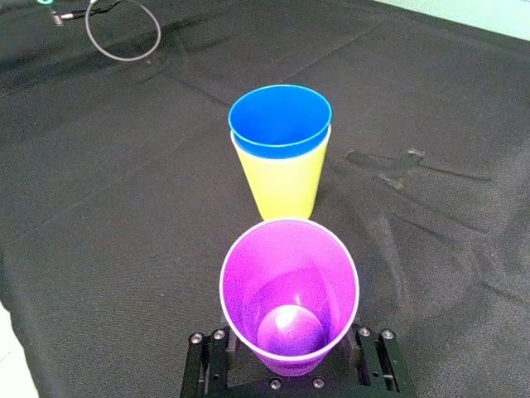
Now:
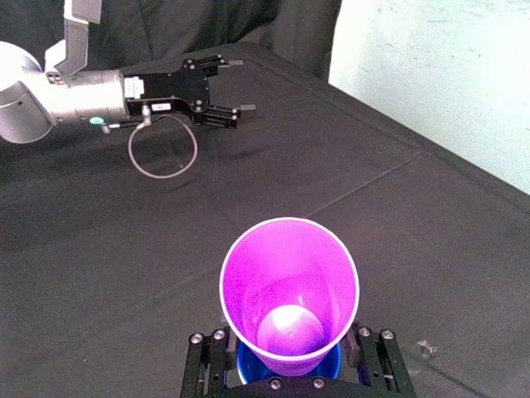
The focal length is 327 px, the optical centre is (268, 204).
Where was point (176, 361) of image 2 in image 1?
[176, 202]
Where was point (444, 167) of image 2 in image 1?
[412, 24]
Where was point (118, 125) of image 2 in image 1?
[71, 15]
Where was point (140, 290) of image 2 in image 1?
[128, 159]
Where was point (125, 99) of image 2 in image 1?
out of view
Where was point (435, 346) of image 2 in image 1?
[423, 150]
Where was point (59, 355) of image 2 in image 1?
[57, 218]
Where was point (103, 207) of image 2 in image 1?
[75, 105]
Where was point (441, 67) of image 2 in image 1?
out of view
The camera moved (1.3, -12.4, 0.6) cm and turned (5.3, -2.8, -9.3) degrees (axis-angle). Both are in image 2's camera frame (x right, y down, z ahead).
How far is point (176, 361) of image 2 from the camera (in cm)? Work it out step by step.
In image 1: (176, 202)
Lens distortion: small
Without the rotation = (176, 202) rotated by (-5.3, 2.8, 9.3) degrees = (192, 219)
Disparity in y = 219 - 361 = -142 px
Pixels from centre = 219 - 204 = 15 px
Depth = (focal length · move down - pixels from centre · move ahead) / disparity = (327 · (-12.4) - 15 · 0.6) / (-142) = (-4054.8 - 9) / (-142) = -4063.8 / (-142) = 28.6 cm
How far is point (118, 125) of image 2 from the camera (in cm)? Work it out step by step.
In image 1: (71, 15)
Lens distortion: small
Without the rotation = (71, 15) rotated by (-5.3, 2.8, 9.3) degrees = (129, 32)
Disparity in y = 32 - 125 = -93 px
Pixels from centre = 32 - 204 = -172 px
Depth = (focal length · move down - pixels from centre · move ahead) / disparity = (327 · (-12.4) - (-172) · 0.6) / (-93) = (-4054.8 - (-103.2)) / (-93) = -3951.6 / (-93) = 42.5 cm
